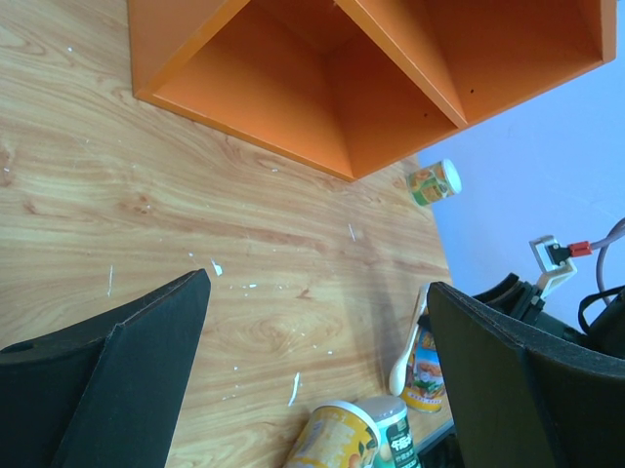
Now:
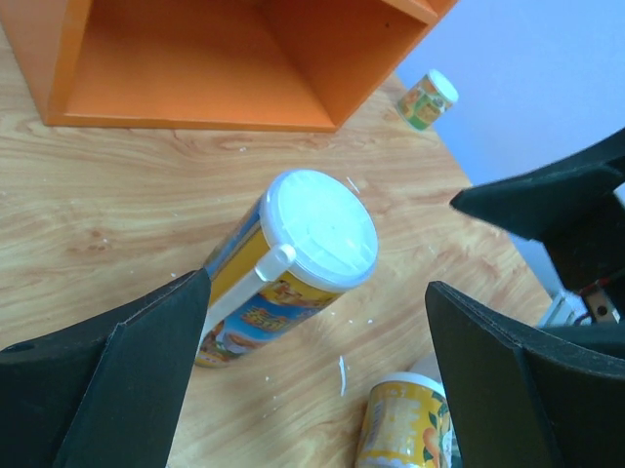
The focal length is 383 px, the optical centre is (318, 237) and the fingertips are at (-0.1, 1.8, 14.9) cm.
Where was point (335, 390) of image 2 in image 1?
[285, 399]
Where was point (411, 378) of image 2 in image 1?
[353, 409]
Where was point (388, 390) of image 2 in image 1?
[331, 413]
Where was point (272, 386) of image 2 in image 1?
[238, 376]
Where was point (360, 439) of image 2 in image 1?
[294, 447]
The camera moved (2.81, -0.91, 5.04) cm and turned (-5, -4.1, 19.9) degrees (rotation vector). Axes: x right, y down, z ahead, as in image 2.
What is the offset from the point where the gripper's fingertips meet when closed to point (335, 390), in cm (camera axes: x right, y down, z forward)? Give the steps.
Match in image 1: (285, 399)
Lens distortion: small
Without the rotation = (285, 399) rotated by (5, 4.1, -19.9) degrees = (362, 359)
Parallax in y = 359 - 390 = -31 px
Pixels from centre = 359 - 237 = 122 px
Depth = (focal length * move down - pixels from centre * move ahead) / parallax = (383 * (-0.91) - 122 * 5.04) / (-31) = (-348.53 - 614.88) / (-31) = -963.41 / (-31) = 31.1 cm
Right of the camera = (x - centre x) * depth / focal length = (335 - 318) * 31.1 / 383 = 1.4 cm
Down from the camera = (y - centre y) * depth / focal length = (390 - 237) * 31.1 / 383 = 12.4 cm
Offset = (right, down, depth) - fingertips = (1.4, 12.4, 31.1) - (-0.1, 1.8, 14.9) = (1.5, 10.6, 16.2) cm
Between the fingers? no
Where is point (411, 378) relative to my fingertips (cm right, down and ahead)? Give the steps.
Match in image 1: (353, 409)
Lens distortion: small
Without the rotation = (353, 409) rotated by (5, 4.1, -19.9) degrees = (429, 347)
Parallax in y = 347 - 378 = -31 px
Pixels from centre = 347 - 237 = 110 px
Depth = (focal length * move down - pixels from centre * move ahead) / parallax = (383 * (-0.91) - 110 * 5.04) / (-31) = (-348.53 - 554.4) / (-31) = -902.93 / (-31) = 29.1 cm
Right of the camera = (x - centre x) * depth / focal length = (411 - 318) * 29.1 / 383 = 7.1 cm
Down from the camera = (y - centre y) * depth / focal length = (378 - 237) * 29.1 / 383 = 10.7 cm
Offset = (right, down, depth) - fingertips = (7.1, 10.7, 29.1) - (-0.1, 1.8, 14.9) = (7.2, 8.9, 14.2) cm
Between the fingers? no
